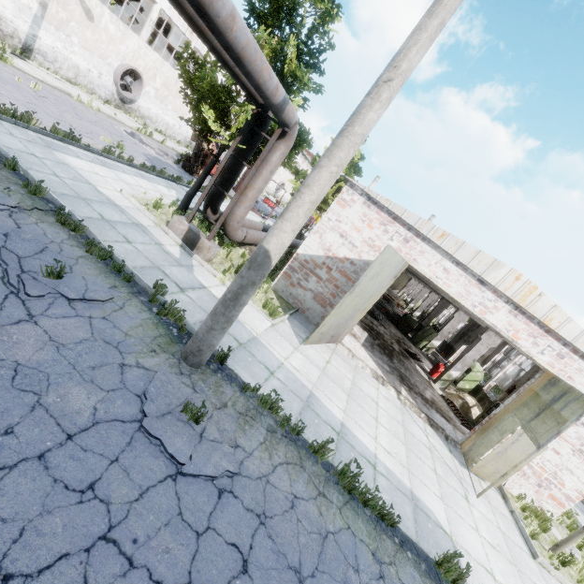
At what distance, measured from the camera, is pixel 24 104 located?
1136 centimetres

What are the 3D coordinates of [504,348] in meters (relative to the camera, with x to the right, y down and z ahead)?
(13.76, 3.65, 19.42)

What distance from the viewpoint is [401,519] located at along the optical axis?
18.7 ft

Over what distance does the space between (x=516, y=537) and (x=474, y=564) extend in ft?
10.7

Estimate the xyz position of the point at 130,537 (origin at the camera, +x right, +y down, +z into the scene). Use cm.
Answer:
(-159, 242, 296)

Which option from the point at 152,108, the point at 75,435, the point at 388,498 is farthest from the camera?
the point at 152,108

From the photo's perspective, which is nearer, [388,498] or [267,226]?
[388,498]

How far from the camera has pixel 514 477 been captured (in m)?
10.3

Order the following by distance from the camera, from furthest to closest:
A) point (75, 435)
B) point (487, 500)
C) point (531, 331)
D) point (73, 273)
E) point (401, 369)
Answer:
point (401, 369), point (531, 331), point (487, 500), point (73, 273), point (75, 435)

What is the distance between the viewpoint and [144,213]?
9.96 metres

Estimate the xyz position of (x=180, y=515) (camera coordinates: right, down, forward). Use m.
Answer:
(-1.27, 2.53, 3.40)

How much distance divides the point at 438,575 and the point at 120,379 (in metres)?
6.19

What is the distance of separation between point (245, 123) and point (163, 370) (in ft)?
25.4

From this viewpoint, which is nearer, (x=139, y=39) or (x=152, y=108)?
(x=139, y=39)

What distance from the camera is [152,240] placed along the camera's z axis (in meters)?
8.68

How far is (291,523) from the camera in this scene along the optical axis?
4187 millimetres

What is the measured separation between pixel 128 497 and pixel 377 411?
287 inches

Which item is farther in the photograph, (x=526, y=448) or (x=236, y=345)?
(x=526, y=448)

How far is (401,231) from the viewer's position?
414 inches

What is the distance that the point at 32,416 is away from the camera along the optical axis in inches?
128

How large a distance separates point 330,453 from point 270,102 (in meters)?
8.16

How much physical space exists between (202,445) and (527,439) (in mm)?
9744

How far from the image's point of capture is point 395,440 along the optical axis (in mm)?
8164
